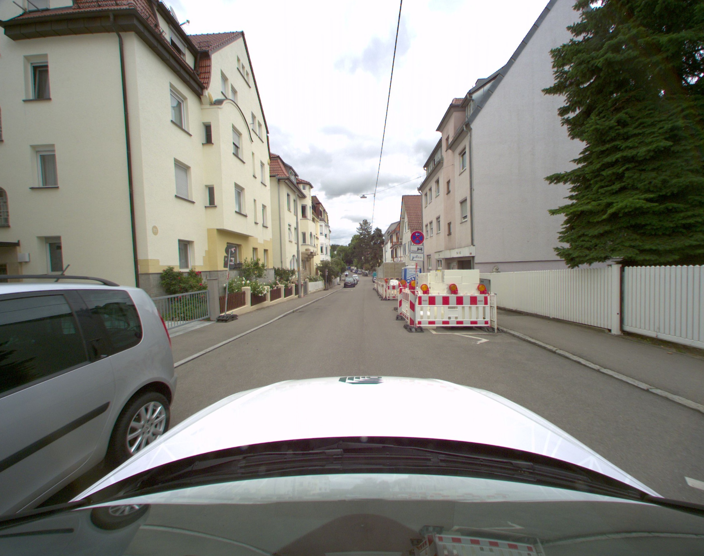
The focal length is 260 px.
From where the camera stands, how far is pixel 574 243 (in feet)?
22.9

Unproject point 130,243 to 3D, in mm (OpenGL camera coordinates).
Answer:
(-8535, 1220, -9937)

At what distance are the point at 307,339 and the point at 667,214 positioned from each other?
29.1 feet

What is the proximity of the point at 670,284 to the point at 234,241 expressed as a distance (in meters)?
17.1

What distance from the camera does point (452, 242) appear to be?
17332mm

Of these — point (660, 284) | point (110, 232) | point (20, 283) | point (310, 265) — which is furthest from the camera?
point (310, 265)

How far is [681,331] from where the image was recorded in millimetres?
5072

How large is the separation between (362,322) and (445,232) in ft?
40.0

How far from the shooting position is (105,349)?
2078 mm

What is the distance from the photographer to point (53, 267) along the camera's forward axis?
10.4m

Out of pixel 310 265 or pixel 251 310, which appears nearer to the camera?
pixel 251 310

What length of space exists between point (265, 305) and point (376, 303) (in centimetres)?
629

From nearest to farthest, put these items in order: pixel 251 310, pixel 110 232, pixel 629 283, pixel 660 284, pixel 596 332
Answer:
pixel 660 284, pixel 629 283, pixel 596 332, pixel 110 232, pixel 251 310

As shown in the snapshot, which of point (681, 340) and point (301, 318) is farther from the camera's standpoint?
point (301, 318)

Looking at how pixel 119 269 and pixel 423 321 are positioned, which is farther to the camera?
pixel 119 269

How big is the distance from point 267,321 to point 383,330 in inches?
198

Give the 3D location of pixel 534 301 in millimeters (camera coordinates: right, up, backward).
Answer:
(6288, -876, -9332)

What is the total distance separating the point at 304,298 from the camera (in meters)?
20.7

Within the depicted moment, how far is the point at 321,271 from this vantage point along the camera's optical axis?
3913 cm

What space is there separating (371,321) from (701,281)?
746cm

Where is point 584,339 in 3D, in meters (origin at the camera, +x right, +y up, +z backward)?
(5.18, -1.42, -5.98)

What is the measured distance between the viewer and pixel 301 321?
32.7ft

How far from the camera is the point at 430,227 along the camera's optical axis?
23.0 metres
